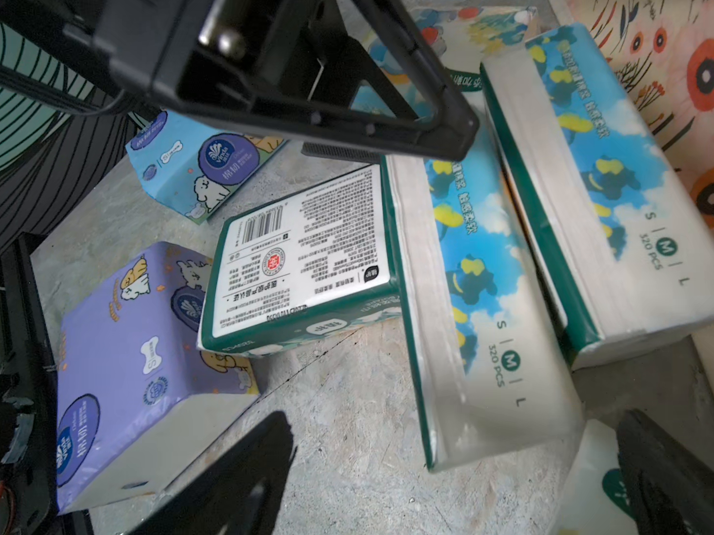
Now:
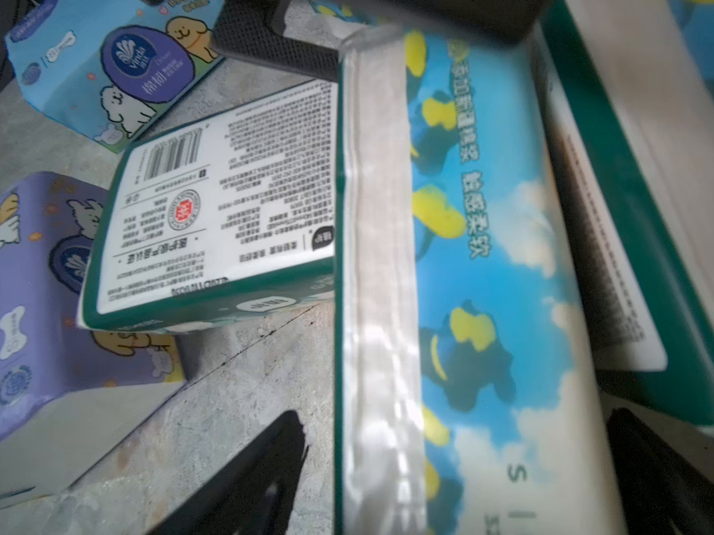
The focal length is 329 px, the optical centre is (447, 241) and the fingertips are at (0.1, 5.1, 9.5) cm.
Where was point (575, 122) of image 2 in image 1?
[515, 183]
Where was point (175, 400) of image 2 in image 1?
[250, 411]
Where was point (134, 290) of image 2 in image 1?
[240, 318]
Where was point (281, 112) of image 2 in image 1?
[338, 192]
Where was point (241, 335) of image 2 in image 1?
[300, 357]
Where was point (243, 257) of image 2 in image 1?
[317, 290]
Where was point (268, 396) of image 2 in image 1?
[324, 402]
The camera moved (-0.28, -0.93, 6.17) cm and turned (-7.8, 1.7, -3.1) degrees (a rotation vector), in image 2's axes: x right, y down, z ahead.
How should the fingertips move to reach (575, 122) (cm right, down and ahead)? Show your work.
Match in image 1: (515, 183)
Lens distortion: small
Corrected for the turn = (515, 183) rotated by (7.8, -1.7, 3.1) degrees = (511, 140)
Disparity in x = 511 - 575 = -64 px
Pixels from centre = 511 - 447 = 64 px
Depth = (focal length * move right - pixels from centre * move ahead) / disparity = (329 * (-0.28) - 64 * 6.17) / (-64) = (-92.12 - 394.88) / (-64) = -487 / (-64) = 7.6 cm
Right of the camera ≈ 3.0 cm
Down from the camera ≈ -2.6 cm
Offset = (right, down, depth) - fingertips = (3.0, -2.6, 7.6) - (0.1, 5.1, 9.5) = (2.9, -7.7, -1.9) cm
Between the fingers? no
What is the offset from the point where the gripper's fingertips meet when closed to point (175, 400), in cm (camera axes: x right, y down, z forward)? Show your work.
Match in image 1: (250, 411)
Lens distortion: small
Corrected for the turn = (250, 411) rotated by (7.8, -1.7, 3.1) degrees = (241, 350)
Disparity in x = 241 - 175 = 66 px
Pixels from centre = 241 - 447 = -206 px
Depth = (focal length * move right - pixels from centre * move ahead) / disparity = (329 * (-0.28) - (-206) * 6.17) / 66 = (-92.12 - (-1271.02)) / 66 = 1178.9 / 66 = 17.9 cm
Right of the camera ≈ -14.9 cm
Down from the camera ≈ 8.1 cm
Offset = (right, down, depth) - fingertips = (-14.9, 8.1, 17.9) - (0.1, 5.1, 9.5) = (-15.0, 3.0, 8.4) cm
Between the fingers? no
